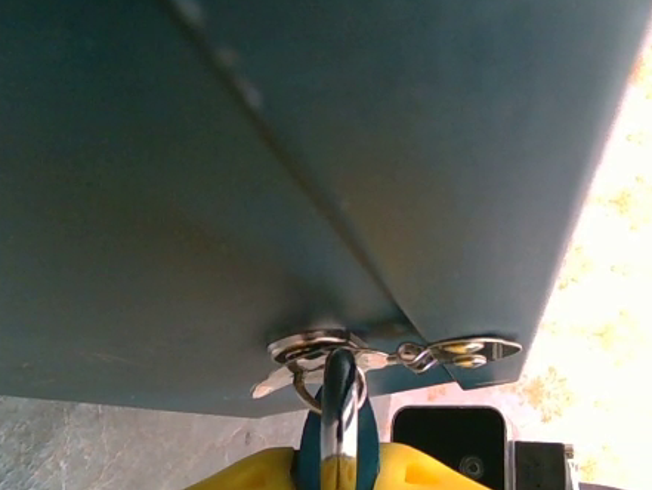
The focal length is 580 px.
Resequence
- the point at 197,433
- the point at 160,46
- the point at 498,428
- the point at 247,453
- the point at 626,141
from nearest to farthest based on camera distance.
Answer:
the point at 160,46, the point at 498,428, the point at 197,433, the point at 247,453, the point at 626,141

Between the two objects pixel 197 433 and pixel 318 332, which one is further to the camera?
pixel 197 433

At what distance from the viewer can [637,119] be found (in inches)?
24.45

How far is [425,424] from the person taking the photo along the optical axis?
0.208 metres

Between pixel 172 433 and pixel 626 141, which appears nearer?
pixel 172 433

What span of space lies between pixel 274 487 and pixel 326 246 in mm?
37

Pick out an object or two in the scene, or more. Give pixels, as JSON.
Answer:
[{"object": "metal hasp rings", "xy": [312, 347]}]

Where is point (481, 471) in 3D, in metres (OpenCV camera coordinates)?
(0.053, 0.078, 0.196)

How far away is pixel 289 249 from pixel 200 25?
0.029 meters

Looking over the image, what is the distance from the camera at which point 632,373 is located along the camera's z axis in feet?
1.944

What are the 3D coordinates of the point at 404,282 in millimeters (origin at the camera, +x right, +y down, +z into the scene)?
(9, 4, 69)

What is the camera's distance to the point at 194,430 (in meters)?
0.222

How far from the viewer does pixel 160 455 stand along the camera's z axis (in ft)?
0.660

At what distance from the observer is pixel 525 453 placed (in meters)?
0.198

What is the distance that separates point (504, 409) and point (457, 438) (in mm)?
460

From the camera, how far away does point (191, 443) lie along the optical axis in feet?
0.724

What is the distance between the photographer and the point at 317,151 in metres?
0.046
